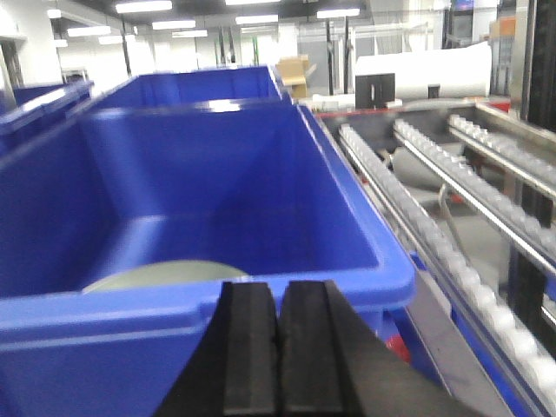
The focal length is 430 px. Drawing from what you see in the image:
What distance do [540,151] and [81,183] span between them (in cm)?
91.4

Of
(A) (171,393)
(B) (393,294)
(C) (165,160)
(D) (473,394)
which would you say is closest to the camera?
(A) (171,393)

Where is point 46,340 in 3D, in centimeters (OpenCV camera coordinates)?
(-12.4, 7.9, 23.2)

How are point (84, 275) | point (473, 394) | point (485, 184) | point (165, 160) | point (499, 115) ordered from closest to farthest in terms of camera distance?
point (473, 394) < point (84, 275) < point (165, 160) < point (485, 184) < point (499, 115)

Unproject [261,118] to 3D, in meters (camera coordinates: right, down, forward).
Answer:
(-0.024, -0.114, 0.654)

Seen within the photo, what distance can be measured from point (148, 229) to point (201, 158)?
13.6cm

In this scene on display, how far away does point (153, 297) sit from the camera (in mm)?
236

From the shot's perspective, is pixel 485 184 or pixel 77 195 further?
pixel 485 184

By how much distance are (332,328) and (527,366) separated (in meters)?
0.392

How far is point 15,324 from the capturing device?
230 millimetres

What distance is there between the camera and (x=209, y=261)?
578mm

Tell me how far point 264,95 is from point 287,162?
47.7 cm

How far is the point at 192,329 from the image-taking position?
9.03 inches

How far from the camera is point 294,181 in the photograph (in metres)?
0.695

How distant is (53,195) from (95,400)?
341mm

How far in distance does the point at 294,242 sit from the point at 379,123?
2.219 feet

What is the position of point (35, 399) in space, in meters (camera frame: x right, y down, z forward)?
(-0.144, 0.123, 0.257)

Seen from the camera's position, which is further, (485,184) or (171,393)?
(485,184)

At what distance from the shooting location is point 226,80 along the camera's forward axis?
108.3 centimetres

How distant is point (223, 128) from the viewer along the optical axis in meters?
0.654

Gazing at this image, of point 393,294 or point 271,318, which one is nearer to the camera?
point 271,318

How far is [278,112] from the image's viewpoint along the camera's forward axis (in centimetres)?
65.3

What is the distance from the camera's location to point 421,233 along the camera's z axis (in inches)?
25.00
